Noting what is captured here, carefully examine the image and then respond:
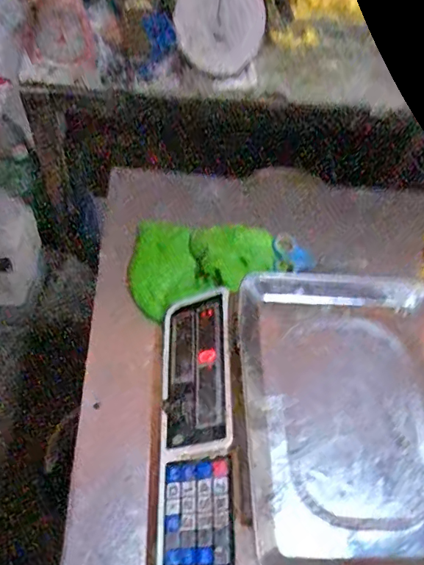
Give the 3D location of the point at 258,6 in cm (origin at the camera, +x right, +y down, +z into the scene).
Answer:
(8.7, -51.9, 105.7)

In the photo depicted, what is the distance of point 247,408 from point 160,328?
0.597 ft

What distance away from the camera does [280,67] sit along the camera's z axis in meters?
1.12

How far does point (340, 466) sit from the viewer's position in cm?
49.7

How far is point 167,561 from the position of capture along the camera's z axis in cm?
47.7

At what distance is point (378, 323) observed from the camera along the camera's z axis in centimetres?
59.4

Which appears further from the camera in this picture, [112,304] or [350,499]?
[112,304]

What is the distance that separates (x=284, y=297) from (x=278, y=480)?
0.666 ft

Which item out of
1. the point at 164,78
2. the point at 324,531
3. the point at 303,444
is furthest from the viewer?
the point at 164,78

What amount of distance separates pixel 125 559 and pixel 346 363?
314mm

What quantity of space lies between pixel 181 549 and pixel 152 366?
0.22 m

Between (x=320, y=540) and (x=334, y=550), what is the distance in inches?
0.60

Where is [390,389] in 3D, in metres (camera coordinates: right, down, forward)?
(0.192, 0.116, 0.552)

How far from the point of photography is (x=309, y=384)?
1.775 feet

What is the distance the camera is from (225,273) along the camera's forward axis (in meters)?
0.67

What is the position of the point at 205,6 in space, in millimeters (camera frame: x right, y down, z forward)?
(-13, -509, 1034)

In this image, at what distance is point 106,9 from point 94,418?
0.86m

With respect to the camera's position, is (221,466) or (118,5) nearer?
(221,466)

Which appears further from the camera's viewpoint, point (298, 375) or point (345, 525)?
point (298, 375)

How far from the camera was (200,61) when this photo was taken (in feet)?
3.52

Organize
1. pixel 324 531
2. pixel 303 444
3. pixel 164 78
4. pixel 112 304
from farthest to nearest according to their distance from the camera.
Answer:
pixel 164 78
pixel 112 304
pixel 303 444
pixel 324 531

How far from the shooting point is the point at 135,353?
24.99 inches

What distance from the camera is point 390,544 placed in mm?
456
